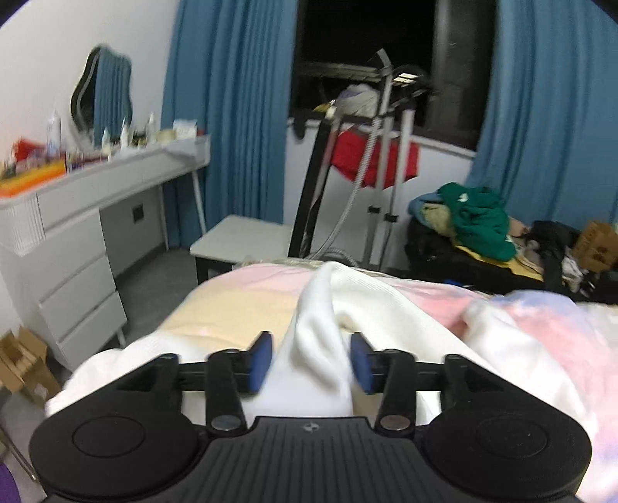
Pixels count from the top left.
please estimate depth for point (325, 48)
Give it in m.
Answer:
1.43 m
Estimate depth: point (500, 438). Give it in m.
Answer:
0.05 m
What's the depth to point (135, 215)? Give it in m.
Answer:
1.52 m
